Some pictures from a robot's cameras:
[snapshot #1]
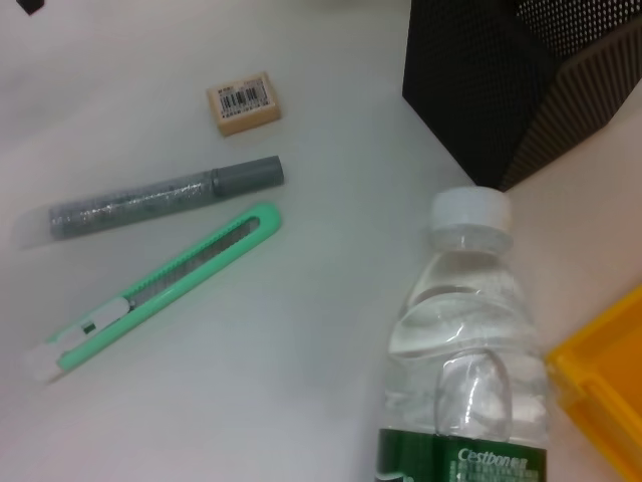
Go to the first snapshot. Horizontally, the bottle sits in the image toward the right.
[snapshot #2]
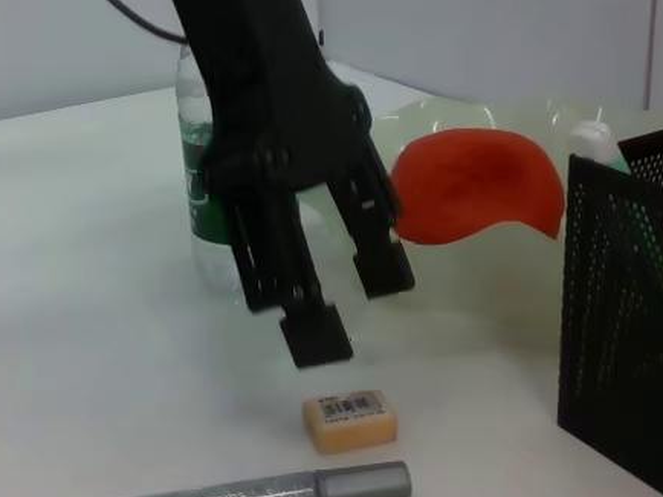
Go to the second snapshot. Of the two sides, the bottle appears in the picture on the left.
